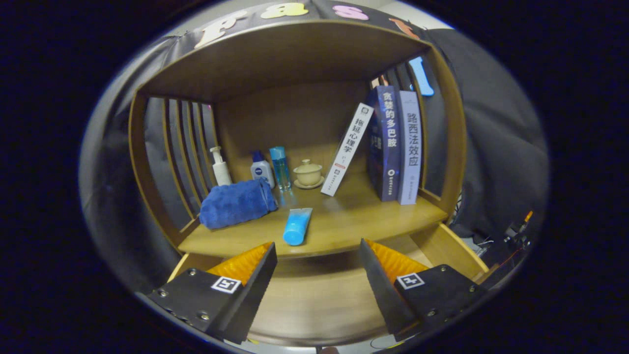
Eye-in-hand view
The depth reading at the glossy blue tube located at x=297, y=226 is 22.9 cm.
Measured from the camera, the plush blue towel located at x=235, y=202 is 29.0 cm away.
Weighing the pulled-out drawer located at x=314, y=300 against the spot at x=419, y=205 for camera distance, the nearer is the pulled-out drawer located at x=314, y=300.
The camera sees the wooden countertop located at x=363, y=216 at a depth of 28.5 cm.
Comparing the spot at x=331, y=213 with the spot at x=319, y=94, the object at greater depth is the spot at x=319, y=94.
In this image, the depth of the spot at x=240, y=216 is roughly 29.2 cm.
